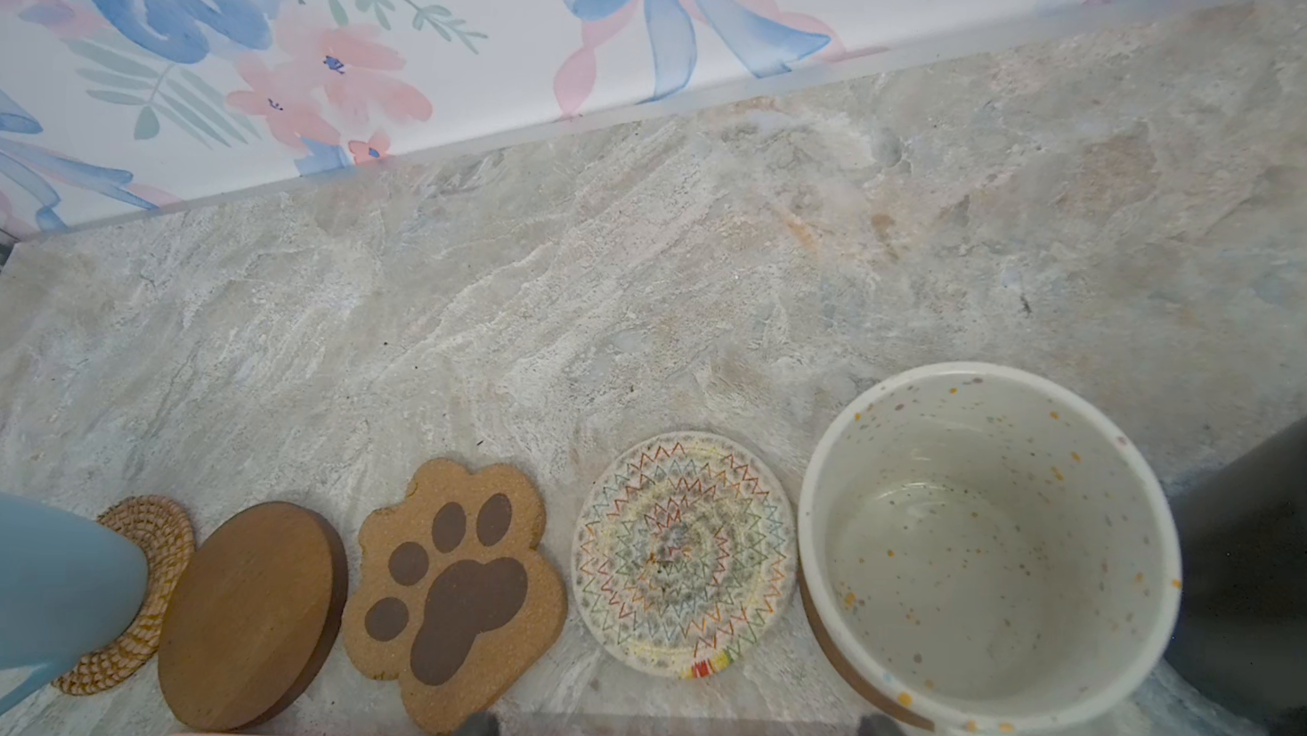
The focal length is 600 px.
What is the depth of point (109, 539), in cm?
33.6
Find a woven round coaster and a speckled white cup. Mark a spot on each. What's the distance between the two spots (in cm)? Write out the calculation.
Woven round coaster: at (682, 536), depth ≈ 27.7 cm
Speckled white cup: at (985, 519), depth ≈ 23.6 cm
Gap in the image plane ≈ 12.0 cm
Depth gap = 27.7 − 23.6 = 4.1 cm
Straight-line distance = √(gap in the image plane² + depth gap²) = √(12.0² + 4.1²) = 12.7 cm
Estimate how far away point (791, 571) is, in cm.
25.9
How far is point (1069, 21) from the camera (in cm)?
34.0
